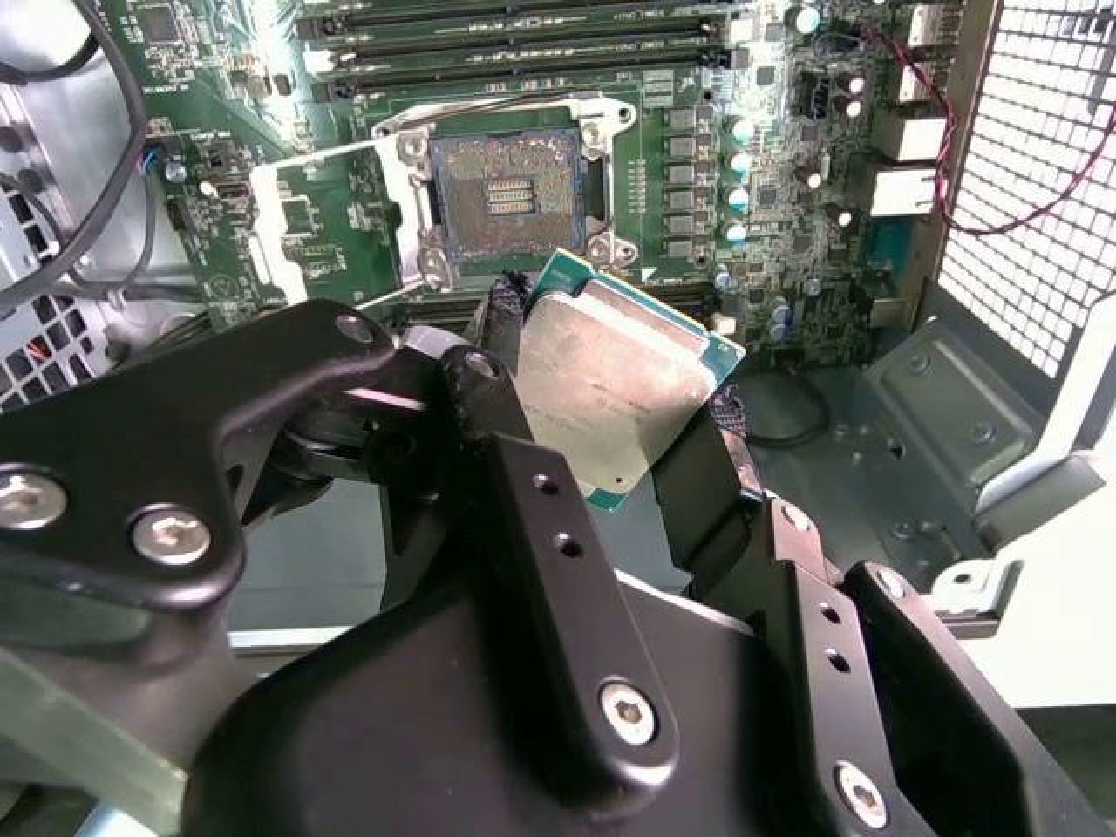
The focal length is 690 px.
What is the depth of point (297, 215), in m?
0.287
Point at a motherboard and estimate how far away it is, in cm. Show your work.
Position in the image: (377, 156)
Endpoints: (164, 182), (930, 182)
Size in the image = 930 − 164 = 766 px
True size ≈ 29.8 cm
Distance from the camera = focal length × true size ÷ size in the image = 690 × 29.8 ÷ 766 = 26.8 cm
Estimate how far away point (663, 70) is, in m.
0.257
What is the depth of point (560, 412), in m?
0.145
